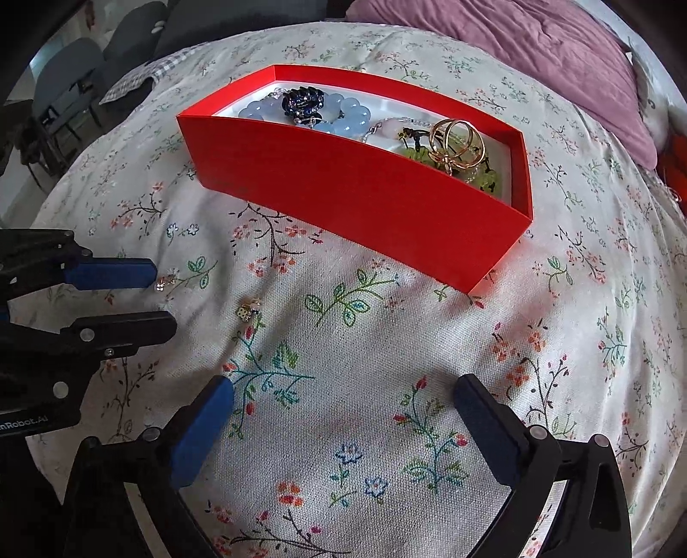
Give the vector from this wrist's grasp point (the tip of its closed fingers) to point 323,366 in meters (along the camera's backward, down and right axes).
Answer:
(0.020, -0.009, -0.010)

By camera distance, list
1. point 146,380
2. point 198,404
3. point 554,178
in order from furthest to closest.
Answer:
point 554,178
point 146,380
point 198,404

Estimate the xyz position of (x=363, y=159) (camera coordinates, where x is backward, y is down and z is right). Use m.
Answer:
(-0.086, -0.052, 0.007)

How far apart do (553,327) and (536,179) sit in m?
0.139

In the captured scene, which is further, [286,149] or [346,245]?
[346,245]

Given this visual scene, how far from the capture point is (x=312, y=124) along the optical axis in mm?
119

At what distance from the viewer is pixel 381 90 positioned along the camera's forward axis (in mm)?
128

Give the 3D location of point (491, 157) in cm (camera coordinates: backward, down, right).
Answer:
(-11.3, -7.9, 8.1)

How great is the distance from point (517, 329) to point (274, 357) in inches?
4.54

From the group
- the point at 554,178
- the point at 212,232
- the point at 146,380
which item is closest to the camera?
the point at 146,380

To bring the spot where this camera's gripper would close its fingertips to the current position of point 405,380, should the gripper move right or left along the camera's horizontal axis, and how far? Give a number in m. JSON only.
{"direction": "right", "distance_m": 0.025}

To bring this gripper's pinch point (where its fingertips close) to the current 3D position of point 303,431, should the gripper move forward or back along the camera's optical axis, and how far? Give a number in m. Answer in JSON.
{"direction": "back", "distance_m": 0.032}

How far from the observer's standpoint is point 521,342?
0.107 m

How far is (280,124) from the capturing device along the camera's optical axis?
8.6 cm

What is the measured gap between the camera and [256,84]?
13.1cm

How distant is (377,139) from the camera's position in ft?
0.383

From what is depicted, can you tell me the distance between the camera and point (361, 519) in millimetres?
80

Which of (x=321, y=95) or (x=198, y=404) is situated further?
(x=321, y=95)

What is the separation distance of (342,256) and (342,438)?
0.270ft

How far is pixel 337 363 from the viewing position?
4.31 inches

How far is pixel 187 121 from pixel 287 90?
0.252 ft

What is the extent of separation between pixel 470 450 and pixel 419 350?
5.1cm

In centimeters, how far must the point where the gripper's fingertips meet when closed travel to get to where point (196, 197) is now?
14.4

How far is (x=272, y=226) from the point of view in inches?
5.16

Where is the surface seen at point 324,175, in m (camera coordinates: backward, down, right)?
(-0.101, -0.053, -0.008)

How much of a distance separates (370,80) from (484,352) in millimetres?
172
